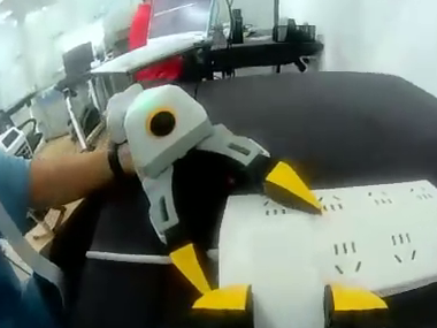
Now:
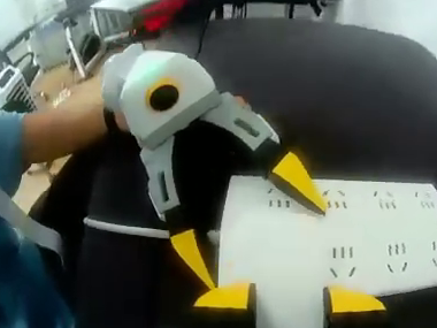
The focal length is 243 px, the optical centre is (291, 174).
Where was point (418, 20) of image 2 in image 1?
[392, 52]
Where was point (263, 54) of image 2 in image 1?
[253, 104]
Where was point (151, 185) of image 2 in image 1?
[152, 211]
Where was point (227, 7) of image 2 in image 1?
[216, 74]
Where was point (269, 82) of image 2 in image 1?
[260, 125]
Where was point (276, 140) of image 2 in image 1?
[267, 155]
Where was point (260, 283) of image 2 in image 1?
[258, 285]
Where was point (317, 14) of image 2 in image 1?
[302, 70]
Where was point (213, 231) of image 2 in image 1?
[212, 250]
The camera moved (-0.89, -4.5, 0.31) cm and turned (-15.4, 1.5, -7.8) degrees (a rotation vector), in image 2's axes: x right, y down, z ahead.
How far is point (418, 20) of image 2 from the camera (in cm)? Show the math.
In image 1: (392, 52)
Lens distortion: too large to triangulate
Depth ≈ 57.0 cm
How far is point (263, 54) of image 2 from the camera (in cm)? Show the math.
In image 1: (253, 104)
Lens distortion: too large to triangulate
Depth ≈ 38.6 cm
